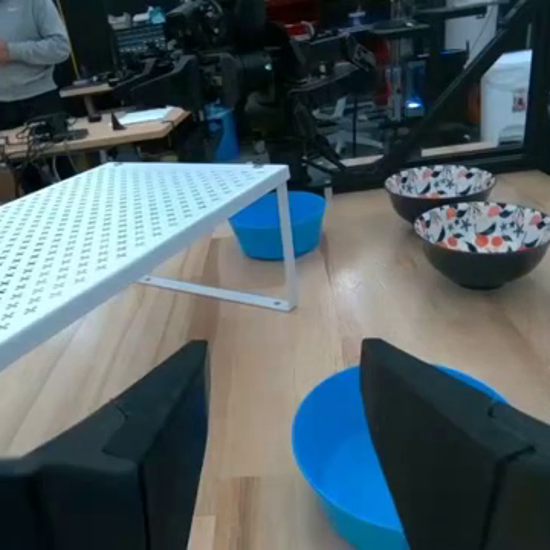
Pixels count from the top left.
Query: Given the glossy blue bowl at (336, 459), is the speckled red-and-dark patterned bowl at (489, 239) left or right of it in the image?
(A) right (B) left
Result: (A) right
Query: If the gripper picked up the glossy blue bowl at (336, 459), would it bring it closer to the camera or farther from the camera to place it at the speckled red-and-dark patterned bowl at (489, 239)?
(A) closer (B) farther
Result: (B) farther
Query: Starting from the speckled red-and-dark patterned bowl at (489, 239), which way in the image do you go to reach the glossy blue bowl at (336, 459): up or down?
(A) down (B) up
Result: (A) down
